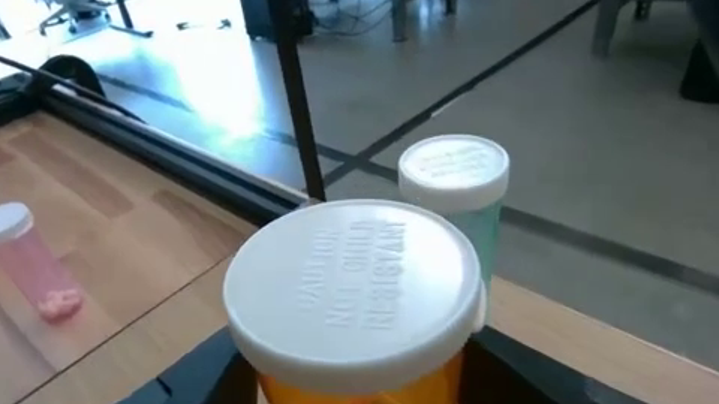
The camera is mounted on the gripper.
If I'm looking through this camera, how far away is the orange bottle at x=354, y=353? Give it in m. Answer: That's 0.071m.
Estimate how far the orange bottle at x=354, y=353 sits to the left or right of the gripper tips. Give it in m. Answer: About 0.006m to the left.
